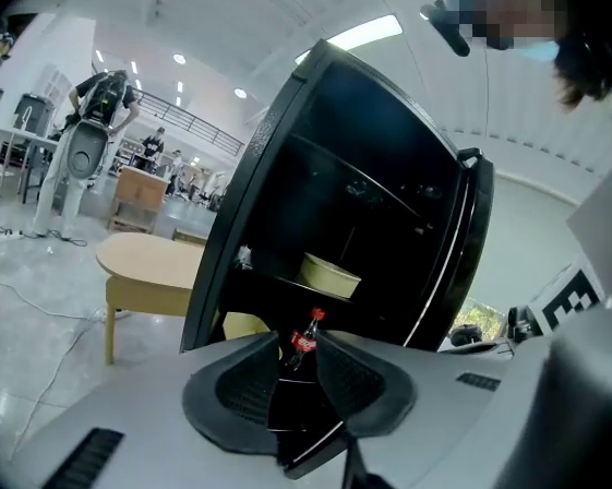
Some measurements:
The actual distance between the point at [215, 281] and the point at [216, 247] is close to 3.8cm.
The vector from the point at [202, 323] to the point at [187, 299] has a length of 37.6cm.
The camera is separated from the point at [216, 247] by 16.3cm.
